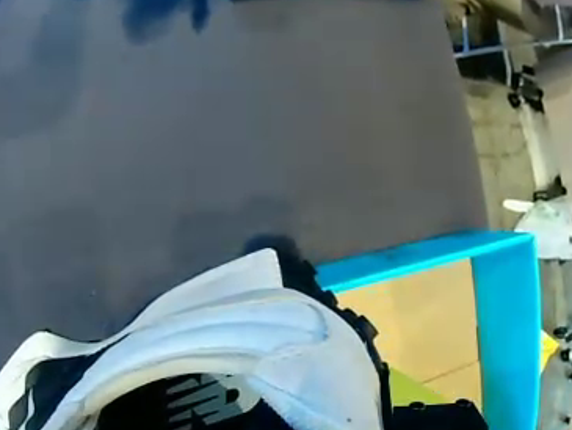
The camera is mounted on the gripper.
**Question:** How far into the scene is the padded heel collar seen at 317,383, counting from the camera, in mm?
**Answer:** 76

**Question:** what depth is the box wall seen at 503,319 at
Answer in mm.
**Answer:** 357

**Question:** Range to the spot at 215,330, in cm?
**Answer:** 9.2

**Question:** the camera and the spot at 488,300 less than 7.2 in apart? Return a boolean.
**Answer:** false

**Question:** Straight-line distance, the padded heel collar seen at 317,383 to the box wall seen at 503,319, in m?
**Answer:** 0.410

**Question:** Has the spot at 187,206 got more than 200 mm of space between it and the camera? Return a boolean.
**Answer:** true

